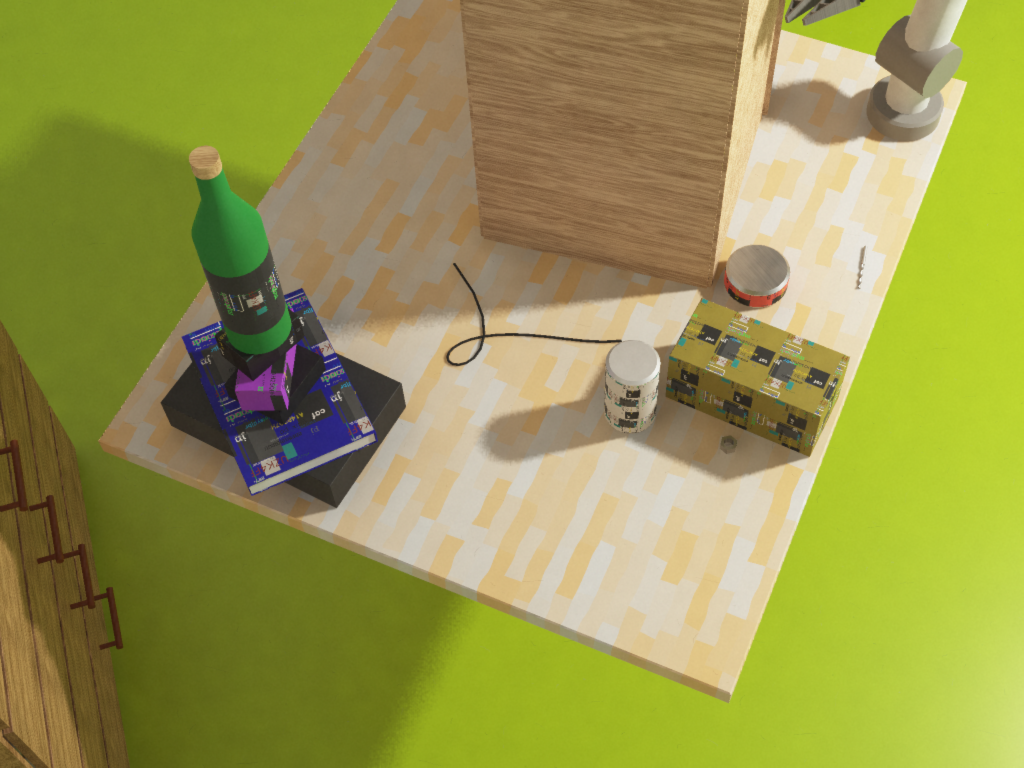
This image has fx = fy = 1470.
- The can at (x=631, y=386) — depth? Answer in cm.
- 176 cm
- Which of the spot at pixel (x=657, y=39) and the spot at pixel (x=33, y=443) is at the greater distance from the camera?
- The spot at pixel (x=33, y=443)
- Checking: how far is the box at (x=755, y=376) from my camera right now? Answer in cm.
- 178 cm
